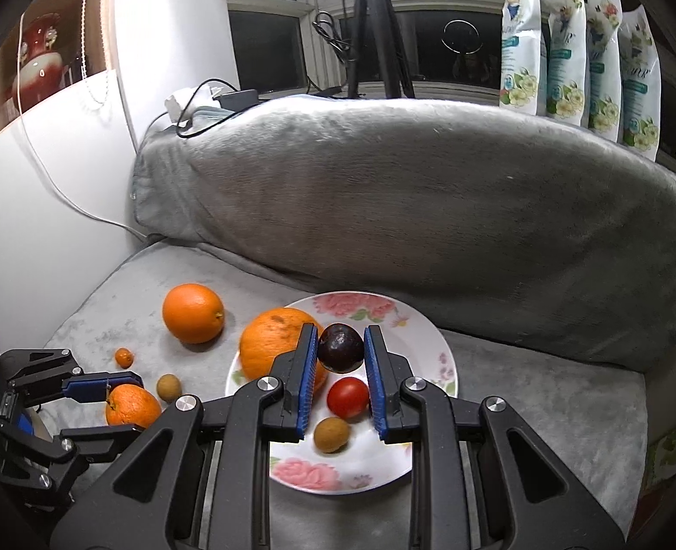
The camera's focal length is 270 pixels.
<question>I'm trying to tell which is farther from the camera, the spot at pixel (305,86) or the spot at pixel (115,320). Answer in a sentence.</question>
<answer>The spot at pixel (305,86), it's more distant.</answer>
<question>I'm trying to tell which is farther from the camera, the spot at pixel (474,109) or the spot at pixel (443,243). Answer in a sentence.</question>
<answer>The spot at pixel (443,243), it's more distant.</answer>
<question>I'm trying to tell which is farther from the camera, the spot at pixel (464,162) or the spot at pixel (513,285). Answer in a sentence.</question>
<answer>The spot at pixel (513,285), it's more distant.</answer>
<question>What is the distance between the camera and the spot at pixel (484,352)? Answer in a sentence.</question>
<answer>I'd estimate 213 mm.</answer>
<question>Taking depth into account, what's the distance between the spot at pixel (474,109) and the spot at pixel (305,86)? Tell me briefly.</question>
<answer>Roughly 924 mm.</answer>
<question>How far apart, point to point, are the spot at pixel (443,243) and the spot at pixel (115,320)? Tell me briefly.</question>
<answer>Straight line: 438 mm.</answer>
